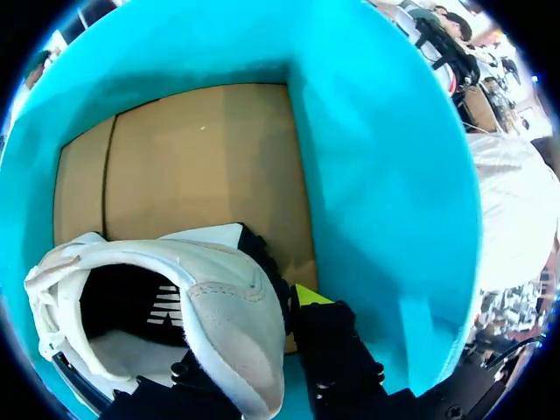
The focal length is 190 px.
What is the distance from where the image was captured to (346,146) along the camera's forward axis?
0.091 metres

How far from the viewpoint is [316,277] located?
0.517 feet

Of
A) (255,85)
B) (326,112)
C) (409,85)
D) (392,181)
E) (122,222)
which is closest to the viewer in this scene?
(409,85)

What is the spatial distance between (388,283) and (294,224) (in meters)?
0.099

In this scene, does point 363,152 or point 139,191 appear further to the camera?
point 139,191

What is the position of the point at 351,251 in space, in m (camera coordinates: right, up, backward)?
(0.043, -0.022, -0.101)

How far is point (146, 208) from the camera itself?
140 millimetres

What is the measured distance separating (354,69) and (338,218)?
8.9 centimetres

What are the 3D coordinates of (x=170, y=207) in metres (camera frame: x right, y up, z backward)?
(-0.095, 0.006, -0.144)

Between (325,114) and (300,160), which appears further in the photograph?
(300,160)

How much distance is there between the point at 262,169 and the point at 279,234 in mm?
58

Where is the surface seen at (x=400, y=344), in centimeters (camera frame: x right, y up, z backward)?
(5.6, -6.0, -5.5)

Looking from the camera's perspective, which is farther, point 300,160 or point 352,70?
point 300,160

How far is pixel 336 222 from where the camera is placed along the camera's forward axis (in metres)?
0.116

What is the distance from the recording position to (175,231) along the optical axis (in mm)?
143

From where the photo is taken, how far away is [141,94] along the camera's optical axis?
0.127 metres

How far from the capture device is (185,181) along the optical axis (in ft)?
0.485

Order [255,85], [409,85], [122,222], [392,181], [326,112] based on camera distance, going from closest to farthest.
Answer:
[409,85] < [392,181] < [326,112] < [122,222] < [255,85]

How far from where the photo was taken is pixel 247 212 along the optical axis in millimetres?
154

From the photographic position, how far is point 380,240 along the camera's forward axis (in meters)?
0.075

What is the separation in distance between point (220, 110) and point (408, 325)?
0.214 metres

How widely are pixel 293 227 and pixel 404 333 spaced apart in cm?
11.9

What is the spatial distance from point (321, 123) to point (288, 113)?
0.227 feet
